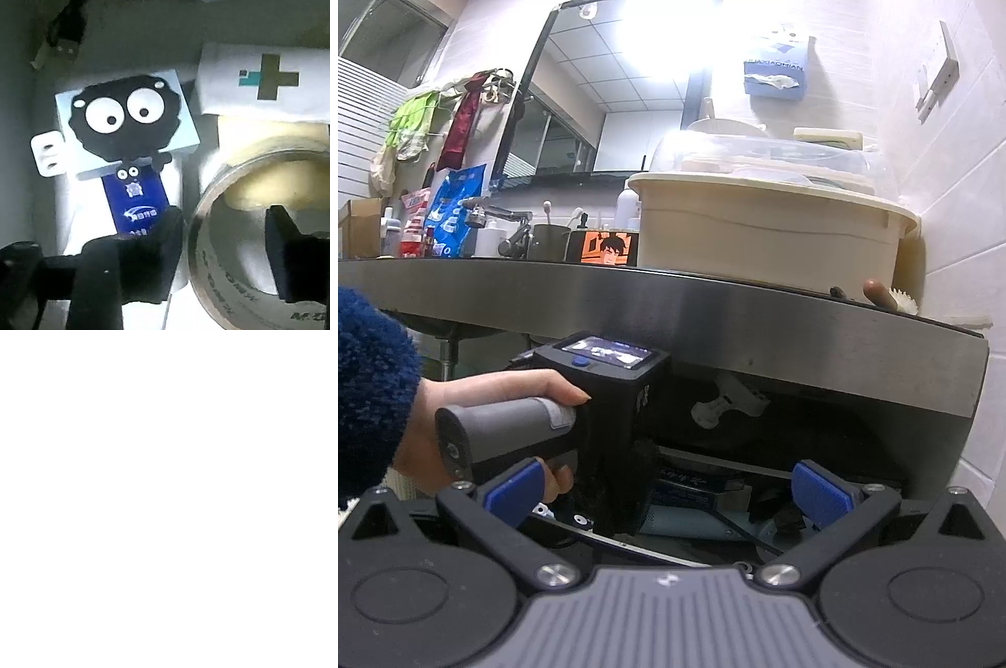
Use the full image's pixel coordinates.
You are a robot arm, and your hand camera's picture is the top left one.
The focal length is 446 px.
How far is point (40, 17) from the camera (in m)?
0.243
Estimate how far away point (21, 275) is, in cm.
7.7
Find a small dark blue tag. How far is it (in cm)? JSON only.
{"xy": [136, 204], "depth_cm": 18.7}
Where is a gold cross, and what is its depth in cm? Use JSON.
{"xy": [269, 78], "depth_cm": 22.3}
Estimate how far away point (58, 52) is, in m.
0.242
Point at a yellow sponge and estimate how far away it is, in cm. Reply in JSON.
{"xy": [287, 180], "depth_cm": 20.2}
